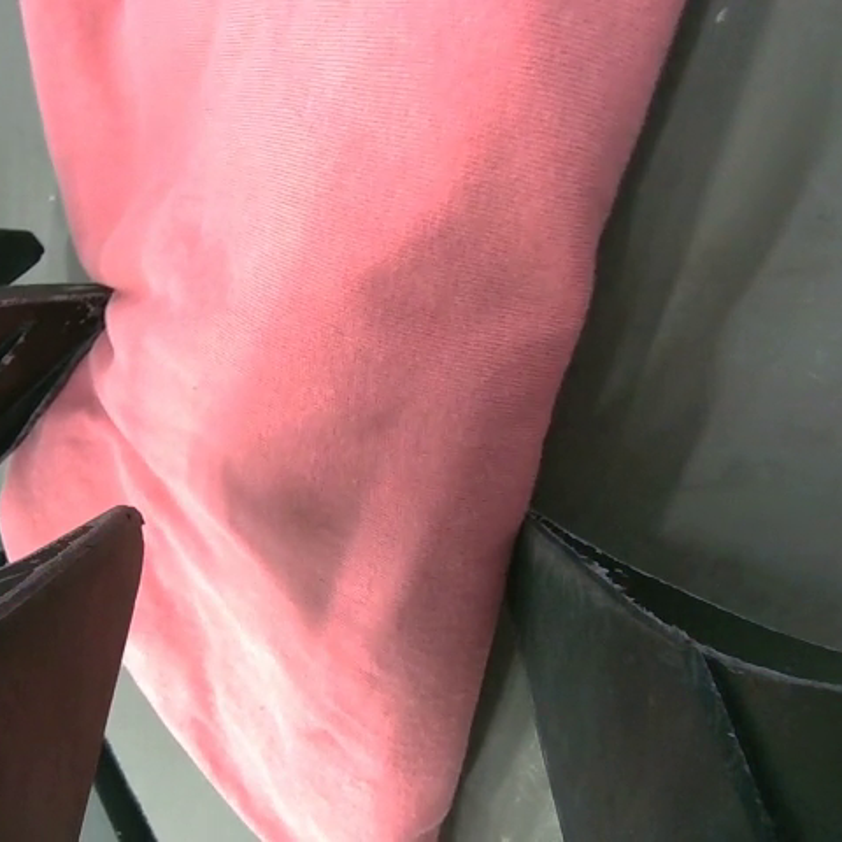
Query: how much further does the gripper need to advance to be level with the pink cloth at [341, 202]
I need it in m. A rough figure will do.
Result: about 0.03 m
